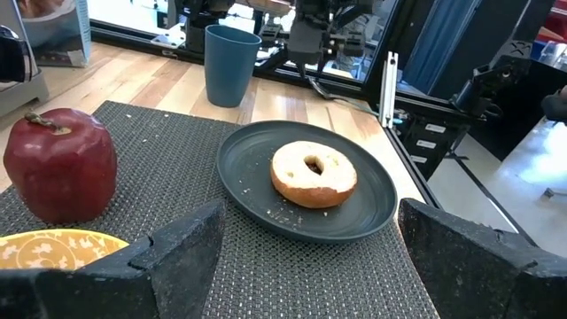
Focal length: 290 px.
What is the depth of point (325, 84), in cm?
59.3
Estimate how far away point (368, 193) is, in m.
0.323
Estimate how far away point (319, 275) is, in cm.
23.8
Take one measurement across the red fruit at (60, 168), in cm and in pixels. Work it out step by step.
Actual span ≈ 8.2 cm
Edges: (60, 109), (60, 222)
Span in the image = 222 − 109 = 113 px
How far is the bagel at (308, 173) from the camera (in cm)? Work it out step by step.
Actual span ≈ 8.9 cm
Edges: (272, 161), (353, 189)
Span in the image = √((353 − 272)² + (189 − 161)²) = 86 px
Distance = focal length × actual span ÷ span in the image = 290 × 8.9 ÷ 86 = 30.0 cm
